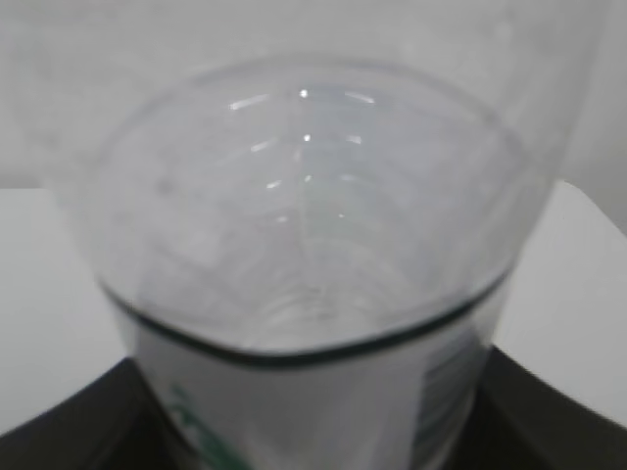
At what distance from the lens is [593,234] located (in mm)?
359

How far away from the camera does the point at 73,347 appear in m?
0.274

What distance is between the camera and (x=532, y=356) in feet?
0.890

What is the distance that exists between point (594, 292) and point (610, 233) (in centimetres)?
7.3

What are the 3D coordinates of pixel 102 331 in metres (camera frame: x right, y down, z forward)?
(-0.125, 0.066, 0.283)

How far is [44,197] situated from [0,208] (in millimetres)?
31

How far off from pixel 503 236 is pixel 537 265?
1.32 inches

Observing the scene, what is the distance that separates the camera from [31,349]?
0.894 ft

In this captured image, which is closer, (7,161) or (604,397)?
(604,397)

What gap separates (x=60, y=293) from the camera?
1.006 feet

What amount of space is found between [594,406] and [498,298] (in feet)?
0.262

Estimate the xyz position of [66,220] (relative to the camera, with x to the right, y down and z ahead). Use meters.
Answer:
(-0.187, 0.002, 0.364)

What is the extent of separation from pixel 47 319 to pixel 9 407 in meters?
0.058

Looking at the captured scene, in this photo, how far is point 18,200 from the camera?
385mm

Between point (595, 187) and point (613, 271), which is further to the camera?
point (595, 187)

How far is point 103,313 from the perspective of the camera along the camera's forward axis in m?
0.294

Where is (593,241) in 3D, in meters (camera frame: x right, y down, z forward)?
(0.202, 0.017, 0.353)

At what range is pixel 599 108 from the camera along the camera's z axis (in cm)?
40.6

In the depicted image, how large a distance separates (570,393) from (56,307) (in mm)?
298

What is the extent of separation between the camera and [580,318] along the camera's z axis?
0.294 m
